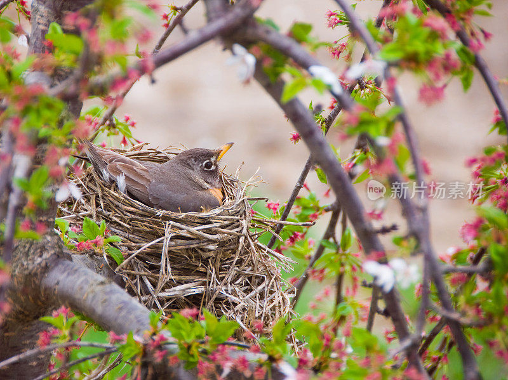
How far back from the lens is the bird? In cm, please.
The depth is 90.0 cm.
